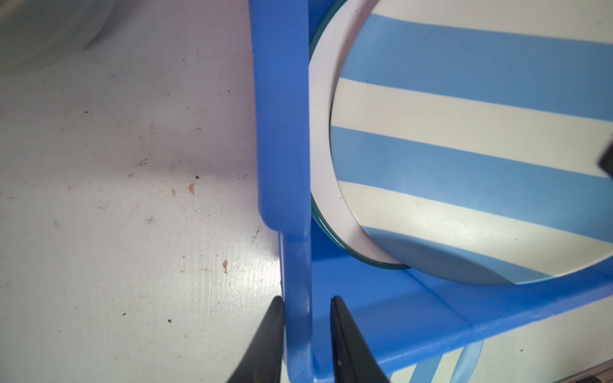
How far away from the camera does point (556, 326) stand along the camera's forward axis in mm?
328

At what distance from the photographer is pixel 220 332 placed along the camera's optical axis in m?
0.18

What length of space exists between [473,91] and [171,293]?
245 millimetres

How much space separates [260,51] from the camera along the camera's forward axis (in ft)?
0.23

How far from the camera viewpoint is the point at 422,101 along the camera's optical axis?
0.429ft

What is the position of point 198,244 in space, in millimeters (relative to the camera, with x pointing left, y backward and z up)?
(85, -167, -41)

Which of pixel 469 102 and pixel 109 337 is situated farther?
pixel 109 337

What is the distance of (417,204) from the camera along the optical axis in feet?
0.48

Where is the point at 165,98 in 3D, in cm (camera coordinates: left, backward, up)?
(9.8, -14.8, 5.8)

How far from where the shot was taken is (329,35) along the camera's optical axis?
12.4 cm

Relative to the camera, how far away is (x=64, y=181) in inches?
5.47

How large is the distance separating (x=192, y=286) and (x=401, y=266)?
0.540 ft

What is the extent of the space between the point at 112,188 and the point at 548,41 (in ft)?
0.90

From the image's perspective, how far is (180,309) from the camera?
0.559 ft

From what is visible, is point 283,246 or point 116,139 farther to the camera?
point 116,139

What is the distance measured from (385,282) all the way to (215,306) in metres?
0.14

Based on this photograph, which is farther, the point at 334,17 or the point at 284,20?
the point at 334,17
